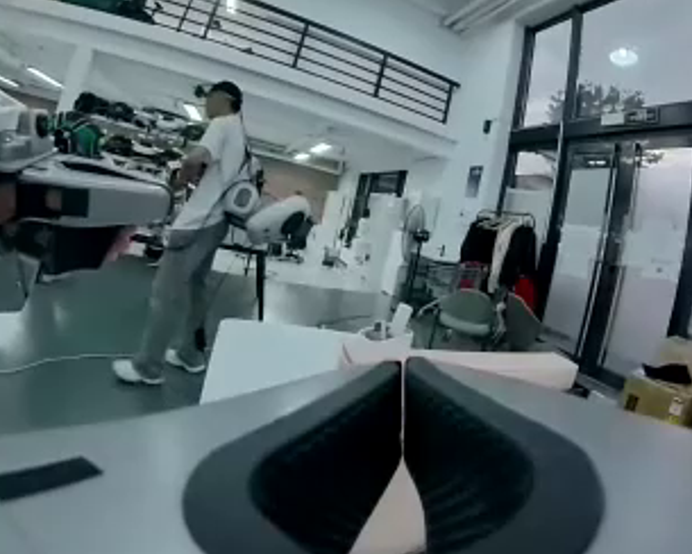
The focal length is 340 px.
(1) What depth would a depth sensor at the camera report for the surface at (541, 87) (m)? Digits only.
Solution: 3.59
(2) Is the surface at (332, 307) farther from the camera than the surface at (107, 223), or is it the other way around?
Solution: surface at (332, 307)
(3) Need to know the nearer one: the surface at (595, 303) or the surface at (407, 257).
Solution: surface at (595, 303)
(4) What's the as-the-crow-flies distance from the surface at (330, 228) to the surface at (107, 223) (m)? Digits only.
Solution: 6.81
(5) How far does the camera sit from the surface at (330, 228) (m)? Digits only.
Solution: 6.95
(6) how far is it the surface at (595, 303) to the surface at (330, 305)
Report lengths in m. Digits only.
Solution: 3.18
